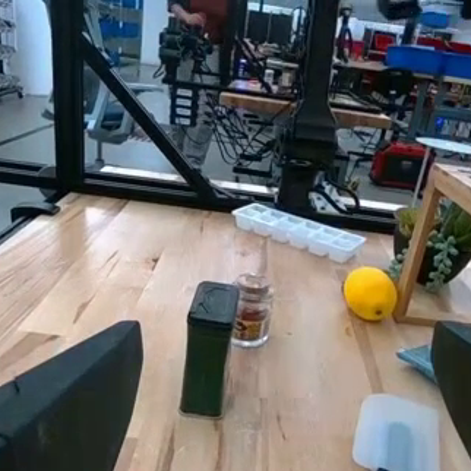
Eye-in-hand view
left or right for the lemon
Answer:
right
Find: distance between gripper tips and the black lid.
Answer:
approximately 21.3 centimetres
